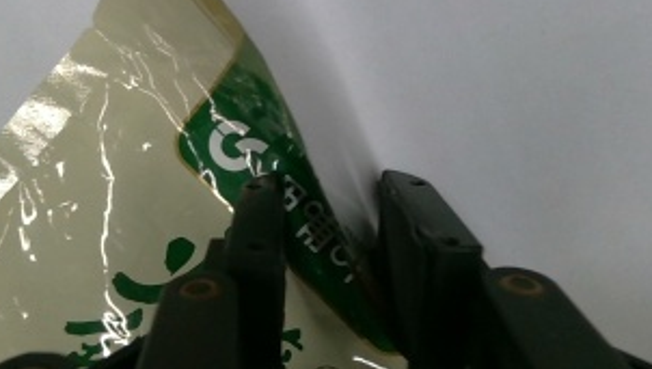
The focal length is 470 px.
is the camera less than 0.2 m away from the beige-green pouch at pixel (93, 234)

yep

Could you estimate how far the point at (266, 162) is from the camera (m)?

0.093 m

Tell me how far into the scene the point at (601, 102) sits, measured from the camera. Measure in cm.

10.8 cm

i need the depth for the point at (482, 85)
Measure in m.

0.106 m

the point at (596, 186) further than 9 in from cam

nope

